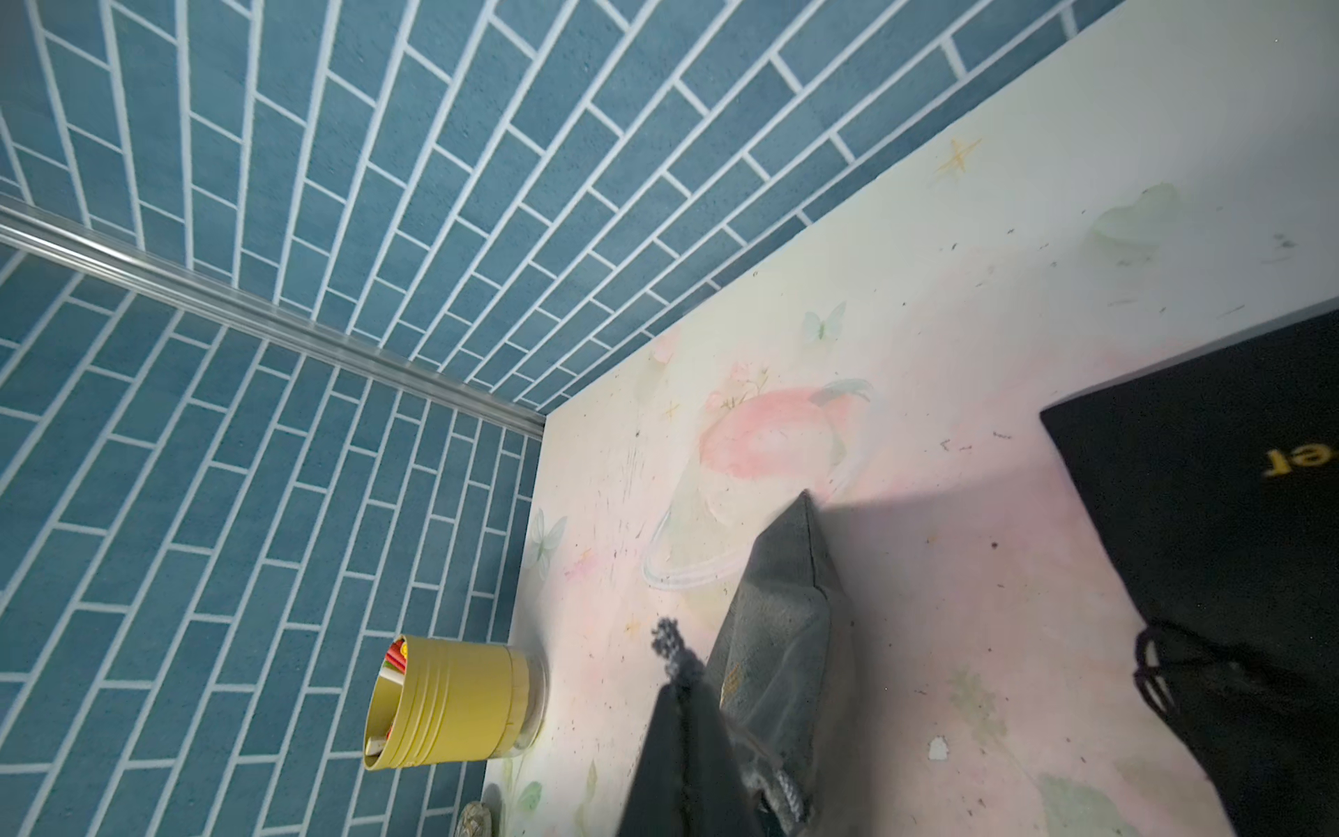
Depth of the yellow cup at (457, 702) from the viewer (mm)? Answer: 473mm
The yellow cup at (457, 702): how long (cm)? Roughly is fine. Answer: 18cm
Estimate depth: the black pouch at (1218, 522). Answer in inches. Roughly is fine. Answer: 7in
